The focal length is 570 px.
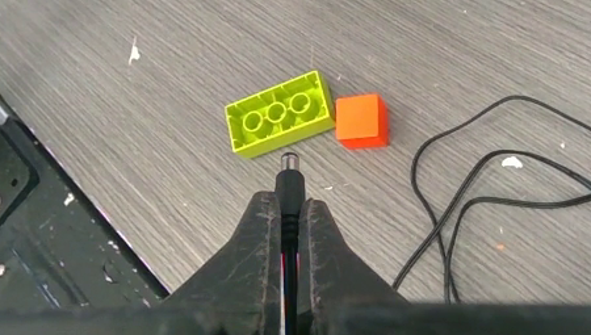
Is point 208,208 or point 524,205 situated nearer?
point 524,205

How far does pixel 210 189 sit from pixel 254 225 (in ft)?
0.841

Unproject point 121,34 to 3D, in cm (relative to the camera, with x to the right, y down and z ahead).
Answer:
(-13.4, -10.3, 43.6)

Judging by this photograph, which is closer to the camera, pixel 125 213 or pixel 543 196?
pixel 543 196

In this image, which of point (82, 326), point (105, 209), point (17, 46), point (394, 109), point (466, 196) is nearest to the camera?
point (82, 326)

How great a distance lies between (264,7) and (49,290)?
24.8cm

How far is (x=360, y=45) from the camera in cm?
35.7

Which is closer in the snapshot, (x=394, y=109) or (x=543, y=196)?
(x=543, y=196)

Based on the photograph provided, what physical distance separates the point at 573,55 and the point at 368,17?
0.405 feet

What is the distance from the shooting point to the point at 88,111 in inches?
16.90

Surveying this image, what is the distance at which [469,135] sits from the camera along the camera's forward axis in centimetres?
31.7

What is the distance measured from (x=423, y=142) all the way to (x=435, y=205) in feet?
0.123

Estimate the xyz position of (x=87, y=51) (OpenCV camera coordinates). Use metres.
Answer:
(-0.163, -0.091, 0.445)

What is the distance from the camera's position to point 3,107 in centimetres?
46.6

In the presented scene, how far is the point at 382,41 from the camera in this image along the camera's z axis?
352mm

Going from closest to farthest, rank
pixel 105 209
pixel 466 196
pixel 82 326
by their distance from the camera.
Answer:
pixel 82 326 → pixel 466 196 → pixel 105 209

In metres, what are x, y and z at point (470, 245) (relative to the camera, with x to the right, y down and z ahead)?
(0.094, 0.041, 0.304)

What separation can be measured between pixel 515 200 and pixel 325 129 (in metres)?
0.115

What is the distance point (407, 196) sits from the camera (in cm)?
32.3

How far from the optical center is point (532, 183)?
29.9 centimetres

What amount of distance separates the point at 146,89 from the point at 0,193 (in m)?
0.137

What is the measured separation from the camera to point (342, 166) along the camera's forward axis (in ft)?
1.122

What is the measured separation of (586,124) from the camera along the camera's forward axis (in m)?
0.296
